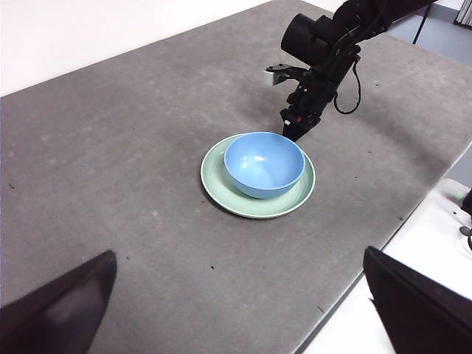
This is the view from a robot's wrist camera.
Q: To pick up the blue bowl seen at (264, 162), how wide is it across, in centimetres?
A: ~13.6 centimetres.
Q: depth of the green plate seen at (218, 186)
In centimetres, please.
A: ~57.4 centimetres.
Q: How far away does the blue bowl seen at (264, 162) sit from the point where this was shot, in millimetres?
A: ~619 millimetres.
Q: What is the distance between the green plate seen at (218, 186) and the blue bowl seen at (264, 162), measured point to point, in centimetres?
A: ~10.2 centimetres.
